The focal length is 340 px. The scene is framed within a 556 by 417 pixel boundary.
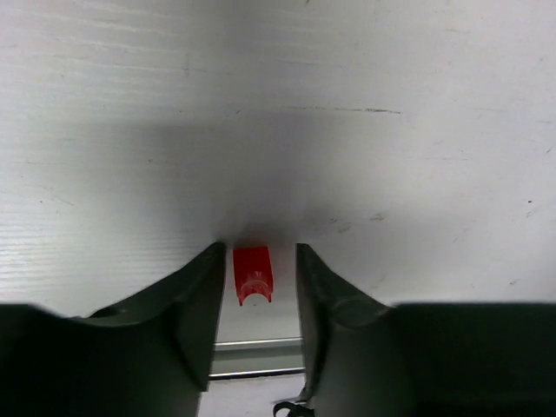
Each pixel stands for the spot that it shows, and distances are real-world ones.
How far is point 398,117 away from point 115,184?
0.101 metres

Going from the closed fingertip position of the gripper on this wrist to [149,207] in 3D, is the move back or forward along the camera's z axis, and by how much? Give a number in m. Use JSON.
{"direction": "back", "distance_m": 0.020}

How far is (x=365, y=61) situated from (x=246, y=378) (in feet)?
0.736

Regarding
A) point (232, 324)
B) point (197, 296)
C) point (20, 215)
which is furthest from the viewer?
point (232, 324)

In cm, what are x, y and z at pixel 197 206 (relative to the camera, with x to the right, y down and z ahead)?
(-2.9, -0.2, 13.2)

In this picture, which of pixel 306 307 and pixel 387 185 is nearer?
pixel 306 307

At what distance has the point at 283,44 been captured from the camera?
9.5cm

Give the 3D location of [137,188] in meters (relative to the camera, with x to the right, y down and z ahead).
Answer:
(-0.048, -0.008, 0.123)

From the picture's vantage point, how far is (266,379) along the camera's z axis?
251 millimetres

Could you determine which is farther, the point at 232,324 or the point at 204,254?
the point at 232,324

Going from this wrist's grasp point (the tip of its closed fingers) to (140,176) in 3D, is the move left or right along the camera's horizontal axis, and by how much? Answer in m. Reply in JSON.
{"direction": "left", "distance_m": 0.041}

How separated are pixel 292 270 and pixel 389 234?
0.049 m

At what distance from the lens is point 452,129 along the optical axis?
0.402ft

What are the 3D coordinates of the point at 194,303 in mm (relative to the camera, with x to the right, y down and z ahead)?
(-21, 25, 91)

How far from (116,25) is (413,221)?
0.443 feet

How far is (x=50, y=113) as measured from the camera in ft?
0.328

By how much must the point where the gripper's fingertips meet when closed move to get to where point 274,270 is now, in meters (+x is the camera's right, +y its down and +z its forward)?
(0.007, 0.012, 0.017)

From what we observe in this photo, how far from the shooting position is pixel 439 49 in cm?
10.2

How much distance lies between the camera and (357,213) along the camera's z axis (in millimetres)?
146

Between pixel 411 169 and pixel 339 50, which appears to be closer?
pixel 339 50

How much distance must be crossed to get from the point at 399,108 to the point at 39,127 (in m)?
0.114

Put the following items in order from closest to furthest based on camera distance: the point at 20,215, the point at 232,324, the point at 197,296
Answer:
the point at 197,296 < the point at 20,215 < the point at 232,324

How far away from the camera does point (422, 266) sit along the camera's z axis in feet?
0.594

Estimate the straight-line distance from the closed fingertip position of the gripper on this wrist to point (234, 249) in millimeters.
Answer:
11

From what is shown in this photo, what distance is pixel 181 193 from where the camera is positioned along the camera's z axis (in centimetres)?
12.6

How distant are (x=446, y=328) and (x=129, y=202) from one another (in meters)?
0.118

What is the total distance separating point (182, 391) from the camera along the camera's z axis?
82 mm
